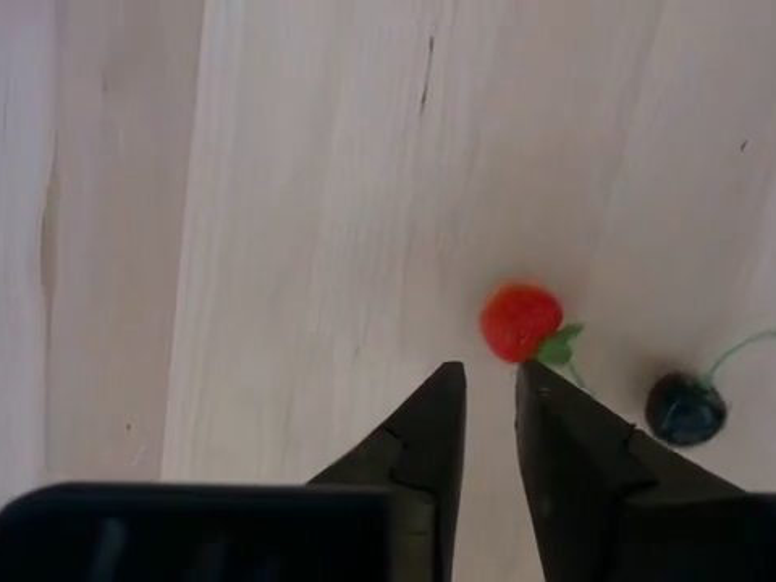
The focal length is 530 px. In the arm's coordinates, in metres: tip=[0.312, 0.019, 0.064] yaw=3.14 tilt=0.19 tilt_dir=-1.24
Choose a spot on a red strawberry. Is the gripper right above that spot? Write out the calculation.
Red strawberry: pixel (521, 324)
Spot straight below the gripper: (483, 322)
Error right in the picture ≈ 0.012 m
Error up in the picture ≈ 0.001 m
Picture right, in the arm's axes = (cos(yaw), sin(yaw)) = (cos(3.14), sin(3.14)) = (-1.000, 0.002)
Picture up, in the arm's axes = (-sin(yaw), cos(yaw)) = (-0.002, -1.000)
Move = error right × picture right + error up × picture up = 0.012 × (-1.000, 0.002) + 0.001 × (-0.002, -1.000) = (-0.012, -0.001) m
Target = tip + move = (0.312, 0.019) + (-0.012, -0.001) = (0.300, 0.018) m
Length of the move = √((-0.012)² + (-0.001)²) = 0.012 m
Lined up (within 0.02 m)? 0.012 < 0.02, so yes
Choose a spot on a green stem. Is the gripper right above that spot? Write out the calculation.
Green stem: pixel (752, 341)
Spot straight below the gripper: (483, 322)
Error right in the picture ≈ 0.091 m
Error up in the picture ≈ -0.007 m
Picture right, in the arm's axes = (cos(yaw), sin(yaw)) = (cos(3.14), sin(3.14)) = (-1.000, 0.002)
Picture up, in the arm's axes = (-sin(yaw), cos(yaw)) = (-0.002, -1.000)
Move = error right × picture right + error up × picture up = 0.091 × (-1.000, 0.002) + (-0.007) × (-0.002, -1.000) = (-0.091, 0.007) m
Target = tip + move = (0.312, 0.019) + (-0.091, 0.007) = (0.221, 0.026) m
Length of the move = √((-0.091)² + 0.007²) = 0.091 m
Lined up (within 0.02 m)? 0.091 ≥ 0.02, so no
